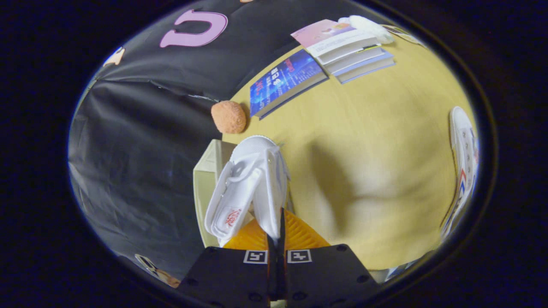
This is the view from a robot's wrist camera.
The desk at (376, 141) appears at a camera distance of 0.200 m.
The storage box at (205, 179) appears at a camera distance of 0.375 m.
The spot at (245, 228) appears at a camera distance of 0.104 m.
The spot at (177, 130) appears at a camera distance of 0.635 m.
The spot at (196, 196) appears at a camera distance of 0.342 m.
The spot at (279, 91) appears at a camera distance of 0.345 m.
